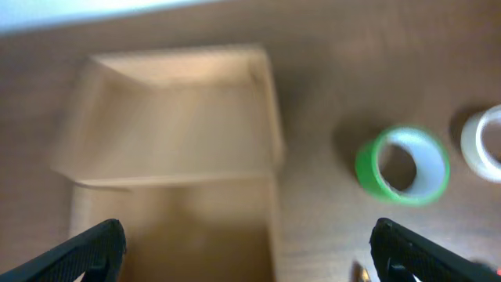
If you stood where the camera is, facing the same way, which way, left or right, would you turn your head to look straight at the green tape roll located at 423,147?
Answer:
right
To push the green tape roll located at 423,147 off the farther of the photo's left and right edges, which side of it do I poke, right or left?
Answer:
right
